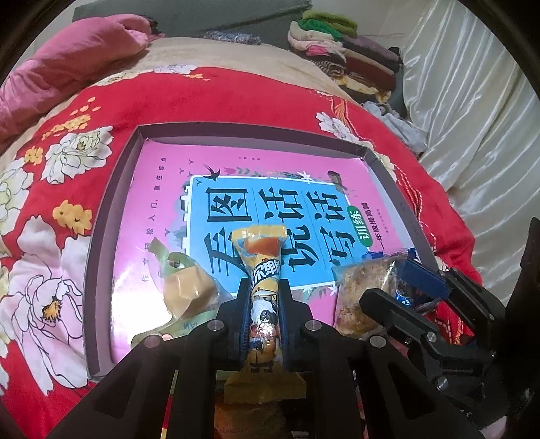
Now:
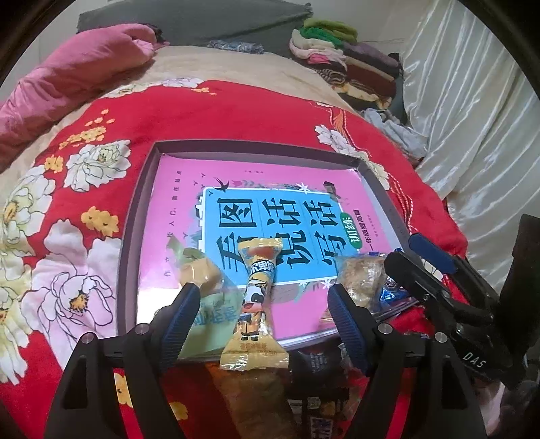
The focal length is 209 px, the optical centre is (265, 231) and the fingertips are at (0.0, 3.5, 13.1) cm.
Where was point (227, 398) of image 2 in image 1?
[218, 431]
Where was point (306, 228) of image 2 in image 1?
[310, 223]
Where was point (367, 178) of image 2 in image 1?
[375, 168]
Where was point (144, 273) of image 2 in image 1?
[118, 276]
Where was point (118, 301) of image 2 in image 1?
[85, 310]
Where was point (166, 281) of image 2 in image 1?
[144, 288]
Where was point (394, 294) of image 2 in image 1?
[408, 301]
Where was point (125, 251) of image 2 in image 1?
[94, 251]
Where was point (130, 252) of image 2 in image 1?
[102, 252]
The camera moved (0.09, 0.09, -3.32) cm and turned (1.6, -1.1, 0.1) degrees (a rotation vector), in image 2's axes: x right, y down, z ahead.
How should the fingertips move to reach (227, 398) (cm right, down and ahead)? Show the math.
Match in image 1: (218, 431)
Lens distortion: too large to triangulate
Depth ≈ 10.0 cm
Right of the camera ≈ -2.5 cm
Down from the camera ≈ 10.7 cm
Offset = (right, down, depth) − fingertips = (-2.5, 10.7, 10.0) − (0.0, 3.5, 13.1) = (-2.5, 7.2, -3.1) cm
Between the fingers? no
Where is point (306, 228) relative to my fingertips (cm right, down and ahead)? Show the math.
Match in image 1: (310, 223)
Lens distortion: small
Corrected for the turn = (310, 223) rotated by (-1.6, 1.1, -0.1) degrees = (314, 229)
Parallax in x = 314 − 306 = 8 px, too small to triangulate
Depth ≈ 22.1 cm
Right of the camera = (x − centre x) × depth / focal length = (306 − 265) × 22.1 / 209 = 4.3 cm
Down from the camera = (y − centre y) × depth / focal length = (228 − 231) × 22.1 / 209 = -0.3 cm
Offset = (right, down, depth) − fingertips = (4.3, -0.3, 22.1) − (0.0, 3.5, 13.1) = (4.3, -3.8, 9.0) cm
Between the fingers? no
